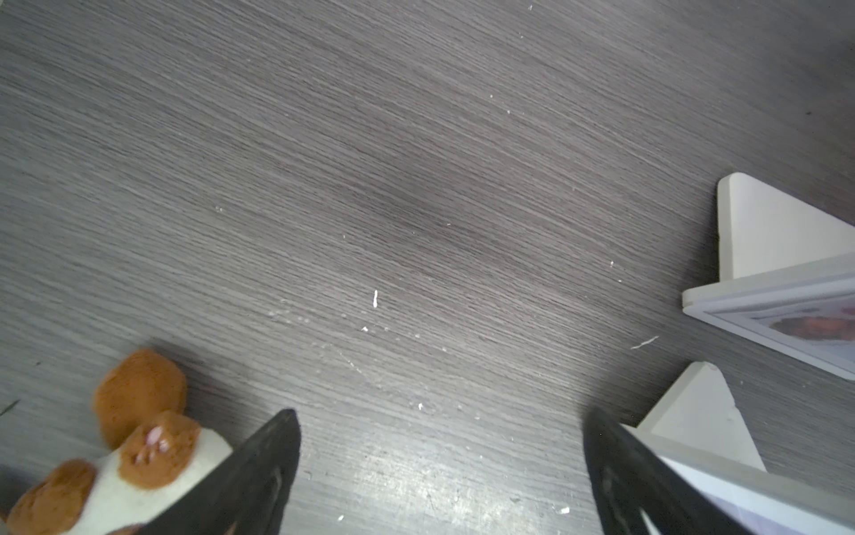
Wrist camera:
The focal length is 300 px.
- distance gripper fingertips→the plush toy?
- It measures 148 millimetres.
